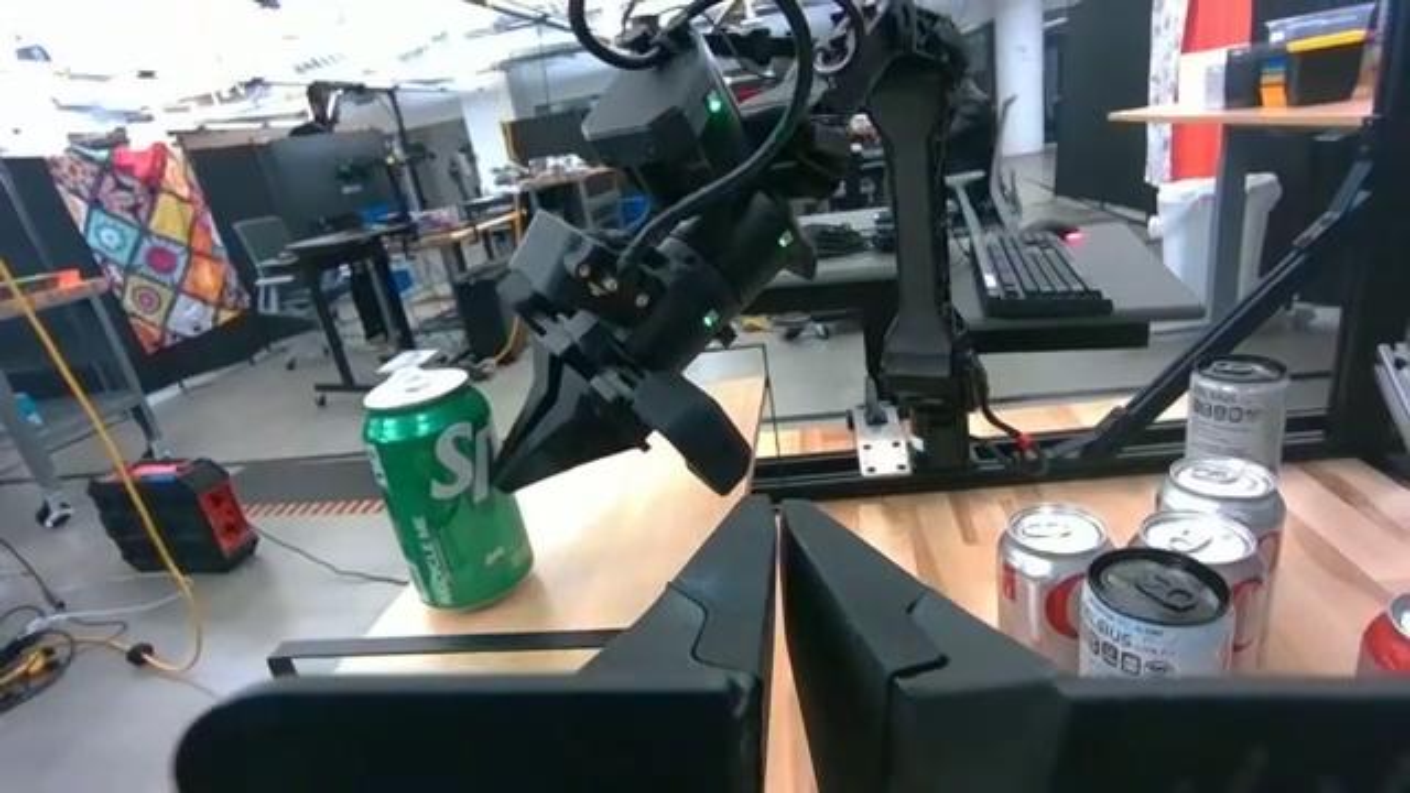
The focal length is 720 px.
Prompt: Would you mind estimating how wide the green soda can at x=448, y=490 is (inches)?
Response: Something like 2.1 in.

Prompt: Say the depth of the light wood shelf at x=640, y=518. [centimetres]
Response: The light wood shelf at x=640, y=518 sits about 45.6 cm away.

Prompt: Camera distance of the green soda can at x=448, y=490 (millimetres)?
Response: Depth: 363 mm.

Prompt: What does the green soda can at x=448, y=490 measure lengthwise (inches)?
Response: Around 5.1 in long.

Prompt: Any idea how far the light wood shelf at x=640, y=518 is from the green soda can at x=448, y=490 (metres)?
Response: Roughly 0.132 m.

